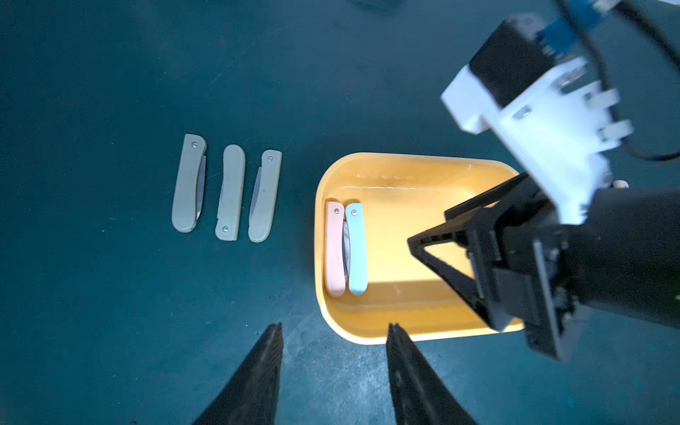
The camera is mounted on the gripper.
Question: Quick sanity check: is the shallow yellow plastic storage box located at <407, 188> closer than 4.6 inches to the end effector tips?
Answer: no

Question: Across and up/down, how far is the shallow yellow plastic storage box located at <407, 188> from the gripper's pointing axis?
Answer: 3.5 inches right / 1.0 inches down

